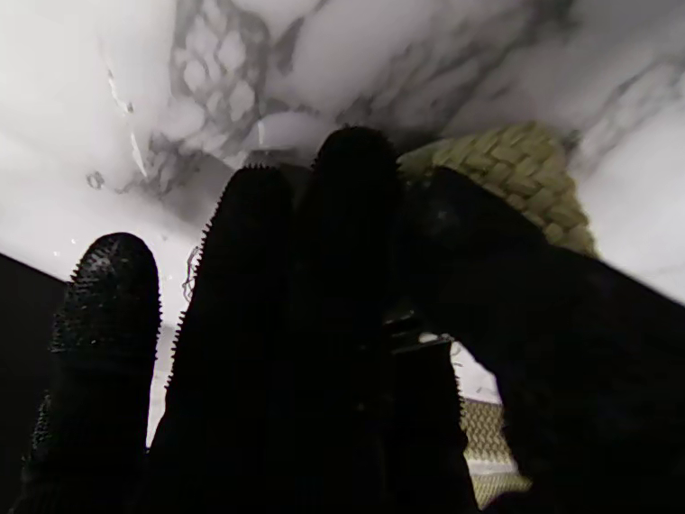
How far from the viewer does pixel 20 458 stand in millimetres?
149

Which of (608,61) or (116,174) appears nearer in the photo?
(608,61)

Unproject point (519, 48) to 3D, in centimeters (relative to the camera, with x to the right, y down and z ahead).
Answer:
(3.1, -3.8, 9.3)

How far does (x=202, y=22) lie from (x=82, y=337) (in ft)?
0.22

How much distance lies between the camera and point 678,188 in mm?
126

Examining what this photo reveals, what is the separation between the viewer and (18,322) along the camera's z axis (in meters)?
0.16

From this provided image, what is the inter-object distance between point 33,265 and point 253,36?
0.13m

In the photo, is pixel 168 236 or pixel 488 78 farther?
pixel 168 236

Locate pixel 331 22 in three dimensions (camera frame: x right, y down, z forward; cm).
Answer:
(-0.2, -4.2, 8.8)

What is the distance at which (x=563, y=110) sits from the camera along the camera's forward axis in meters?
0.11

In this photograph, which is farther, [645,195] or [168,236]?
[168,236]

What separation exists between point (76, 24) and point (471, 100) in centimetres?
7.8

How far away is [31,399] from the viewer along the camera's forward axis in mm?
157

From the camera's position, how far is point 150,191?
130 millimetres

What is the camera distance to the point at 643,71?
98 millimetres

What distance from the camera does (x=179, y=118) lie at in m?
0.11

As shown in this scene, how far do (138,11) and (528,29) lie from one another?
0.07 metres
